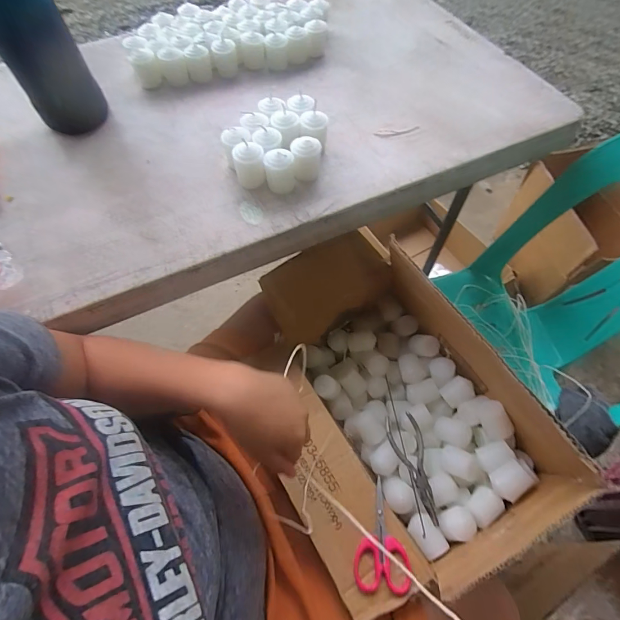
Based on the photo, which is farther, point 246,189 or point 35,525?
point 246,189

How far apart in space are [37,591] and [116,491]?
0.076m

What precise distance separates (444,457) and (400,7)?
2.677 feet

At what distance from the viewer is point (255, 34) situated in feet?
1.905

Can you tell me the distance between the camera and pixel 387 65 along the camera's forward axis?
2.038 feet

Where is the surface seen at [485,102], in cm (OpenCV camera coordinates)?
(26.6, -31.4, 54.6)

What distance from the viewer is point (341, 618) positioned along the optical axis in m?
0.390

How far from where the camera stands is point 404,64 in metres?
0.619

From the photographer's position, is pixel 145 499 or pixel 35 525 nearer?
pixel 35 525

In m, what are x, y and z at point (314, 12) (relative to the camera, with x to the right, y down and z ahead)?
(0.007, -0.505, 0.611)

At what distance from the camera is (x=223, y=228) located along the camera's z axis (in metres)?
0.443

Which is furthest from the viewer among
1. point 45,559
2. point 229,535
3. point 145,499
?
point 229,535

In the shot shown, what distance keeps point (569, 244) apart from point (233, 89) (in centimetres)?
92.7

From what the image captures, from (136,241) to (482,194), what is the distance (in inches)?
57.81

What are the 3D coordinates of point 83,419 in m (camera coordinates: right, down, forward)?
(-0.170, 0.082, 0.270)

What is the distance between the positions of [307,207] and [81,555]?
392mm

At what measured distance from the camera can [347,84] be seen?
0.598 metres

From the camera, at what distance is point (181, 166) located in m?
0.498

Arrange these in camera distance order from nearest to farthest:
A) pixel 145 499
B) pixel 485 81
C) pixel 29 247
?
pixel 145 499
pixel 29 247
pixel 485 81

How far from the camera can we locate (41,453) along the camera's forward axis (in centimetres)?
22.6

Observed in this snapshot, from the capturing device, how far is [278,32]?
1.921ft

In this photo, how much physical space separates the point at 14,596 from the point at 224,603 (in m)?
0.218

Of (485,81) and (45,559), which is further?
(485,81)
